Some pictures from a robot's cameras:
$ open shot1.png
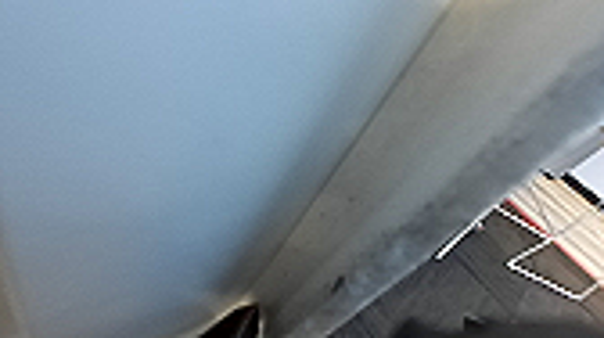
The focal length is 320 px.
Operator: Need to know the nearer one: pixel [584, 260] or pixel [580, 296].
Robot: pixel [580, 296]
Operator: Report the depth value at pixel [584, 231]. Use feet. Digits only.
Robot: 8.3
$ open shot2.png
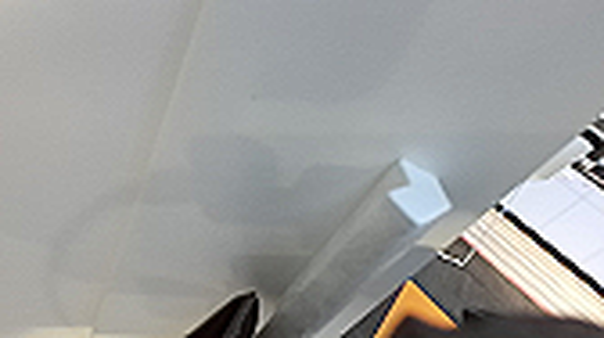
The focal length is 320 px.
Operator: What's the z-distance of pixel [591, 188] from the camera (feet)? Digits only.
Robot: 10.3
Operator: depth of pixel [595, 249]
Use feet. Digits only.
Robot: 10.3
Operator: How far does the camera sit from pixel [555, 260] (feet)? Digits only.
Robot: 10.8
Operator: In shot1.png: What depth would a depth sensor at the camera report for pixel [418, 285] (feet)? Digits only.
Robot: 4.9
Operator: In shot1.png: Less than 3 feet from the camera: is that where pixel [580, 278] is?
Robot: No
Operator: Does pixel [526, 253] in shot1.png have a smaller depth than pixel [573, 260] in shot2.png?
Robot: Yes
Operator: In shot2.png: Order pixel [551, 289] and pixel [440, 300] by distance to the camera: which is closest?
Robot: pixel [440, 300]
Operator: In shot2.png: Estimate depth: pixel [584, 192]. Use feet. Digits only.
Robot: 10.5
